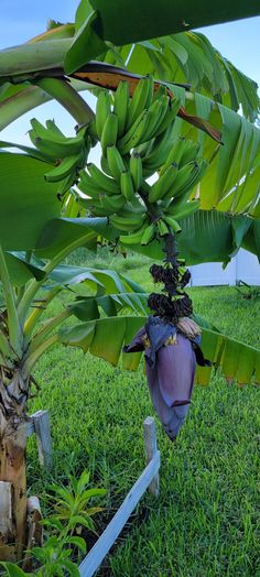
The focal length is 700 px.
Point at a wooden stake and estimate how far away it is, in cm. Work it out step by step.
Location: (151, 449)
Edges: (148, 416), (155, 496)
Size in the image = √((155 − 148)² + (496 − 416)²) = 80 px
Actual size ≈ 40.2 cm
Distance from the camera = focal length × actual size ÷ size in the image = 700 × 40.2 ÷ 80 = 351.8 cm
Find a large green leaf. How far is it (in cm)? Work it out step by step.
Location: (108, 305)
Edges: (68, 308), (145, 301)
Size in the image = √((145 − 68)² + (308 − 301)²) = 77 px
Actual size ≈ 36.3 cm
Distance from the camera = focal length × actual size ÷ size in the image = 700 × 36.3 ÷ 77 = 330.0 cm
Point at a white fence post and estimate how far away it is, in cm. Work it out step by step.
Location: (127, 503)
Edges: (88, 576), (154, 422)
Size in the image = √((154 − 88)² + (576 − 422)²) = 168 px
Actual size ≈ 73.4 cm
Distance from the camera = focal length × actual size ÷ size in the image = 700 × 73.4 ÷ 168 = 305.8 cm
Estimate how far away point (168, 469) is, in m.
3.882
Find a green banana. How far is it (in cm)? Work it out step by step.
Location: (121, 106)
Edges: (119, 137), (122, 82)
Size in the image = √((122 − 119)² + (137 − 82)²) = 55 px
Actual size ≈ 13.5 cm
Distance from the camera = focal length × actual size ÷ size in the image = 700 × 13.5 ÷ 55 = 171.8 cm
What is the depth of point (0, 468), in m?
2.808
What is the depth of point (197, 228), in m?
2.633
